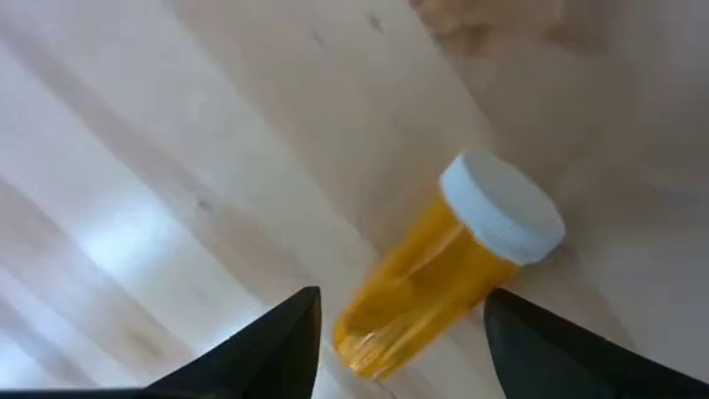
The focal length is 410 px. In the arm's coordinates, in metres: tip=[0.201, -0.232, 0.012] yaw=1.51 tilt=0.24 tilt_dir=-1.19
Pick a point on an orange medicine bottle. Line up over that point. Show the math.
Orange medicine bottle: pixel (434, 287)
Spot straight below the gripper: (405, 305)
Gap right in the image: about 0.008 m
Gap up in the image: about 0.007 m
Image right, in the arm's axes = (cos(yaw), sin(yaw)) = (cos(1.51), sin(1.51)) = (0.061, 0.998)
Image up, in the arm's axes = (-sin(yaw), cos(yaw)) = (-0.998, 0.061)
Move = gap right * image right + gap up * image up = 0.008 * (0.061, 0.998) + 0.007 * (-0.998, 0.061) = (-0.006, 0.008) m
Goal = tip + move = (0.201, -0.232) + (-0.006, 0.008) = (0.195, -0.224) m
Distance to move = sqrt((-0.006)^2 + 0.008^2) = 0.010 m
Already lined up (within 0.02 m)? 0.010 < 0.02, so yes
